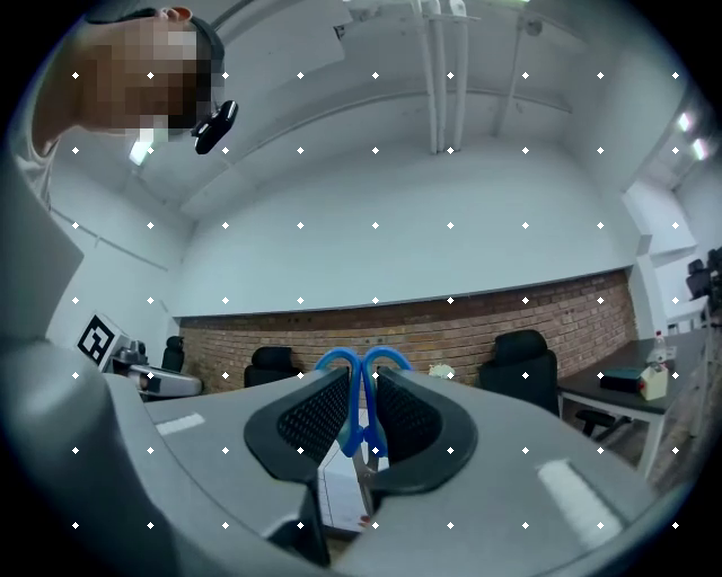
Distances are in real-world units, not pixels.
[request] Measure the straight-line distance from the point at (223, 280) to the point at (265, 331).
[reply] 81 cm
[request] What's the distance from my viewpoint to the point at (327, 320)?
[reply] 120 cm
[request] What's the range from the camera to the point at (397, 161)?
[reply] 136 cm
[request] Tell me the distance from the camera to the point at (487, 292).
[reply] 87 cm
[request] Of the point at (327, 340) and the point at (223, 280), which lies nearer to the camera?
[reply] The point at (327, 340)
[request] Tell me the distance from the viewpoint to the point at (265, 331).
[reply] 133 cm
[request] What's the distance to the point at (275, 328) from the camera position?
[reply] 131 cm
